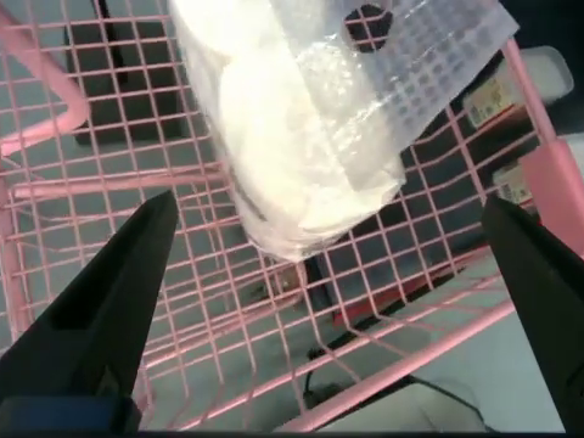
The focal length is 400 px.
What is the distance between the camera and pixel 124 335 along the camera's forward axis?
9.2 cm

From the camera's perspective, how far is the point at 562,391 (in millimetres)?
82

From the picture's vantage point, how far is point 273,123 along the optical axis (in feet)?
0.474

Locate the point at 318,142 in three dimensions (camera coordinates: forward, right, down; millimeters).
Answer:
(138, 9, -26)

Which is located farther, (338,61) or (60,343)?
(338,61)

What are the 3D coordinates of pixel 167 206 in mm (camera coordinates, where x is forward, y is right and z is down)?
(123, -38, -4)

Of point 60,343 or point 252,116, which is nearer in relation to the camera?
point 60,343

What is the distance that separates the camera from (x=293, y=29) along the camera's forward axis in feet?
0.464

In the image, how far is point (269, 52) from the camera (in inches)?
5.71

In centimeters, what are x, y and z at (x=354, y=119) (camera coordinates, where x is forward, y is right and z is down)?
(13.5, 2.1, -3.4)

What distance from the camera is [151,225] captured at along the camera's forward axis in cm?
11.2

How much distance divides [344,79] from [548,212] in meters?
0.171

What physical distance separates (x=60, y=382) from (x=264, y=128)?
104 mm

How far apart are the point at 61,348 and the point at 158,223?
0.049 metres

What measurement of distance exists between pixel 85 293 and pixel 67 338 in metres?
0.015

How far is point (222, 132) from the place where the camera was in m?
0.159

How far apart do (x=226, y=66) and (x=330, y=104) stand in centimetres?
4.6

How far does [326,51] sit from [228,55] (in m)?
0.040

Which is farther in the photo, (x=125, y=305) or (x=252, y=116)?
(x=252, y=116)

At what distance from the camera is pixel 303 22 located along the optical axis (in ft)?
0.461

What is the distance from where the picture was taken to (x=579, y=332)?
0.076m
